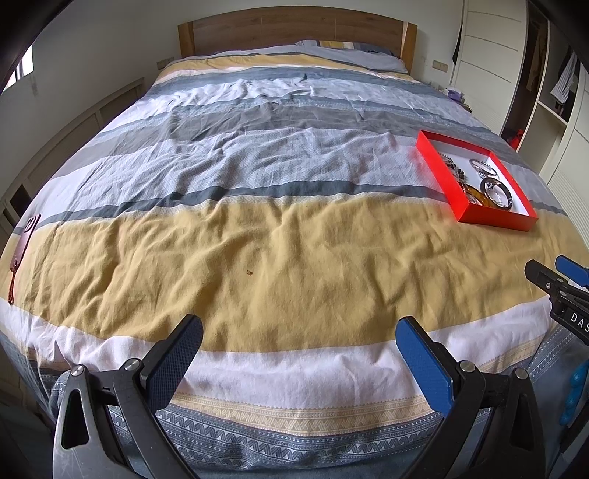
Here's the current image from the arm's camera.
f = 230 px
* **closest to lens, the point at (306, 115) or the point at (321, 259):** the point at (321, 259)
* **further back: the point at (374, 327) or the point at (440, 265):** the point at (440, 265)
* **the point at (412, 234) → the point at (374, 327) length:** 13 centimeters
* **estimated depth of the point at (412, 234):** 24 centimeters
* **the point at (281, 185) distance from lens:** 28 centimeters
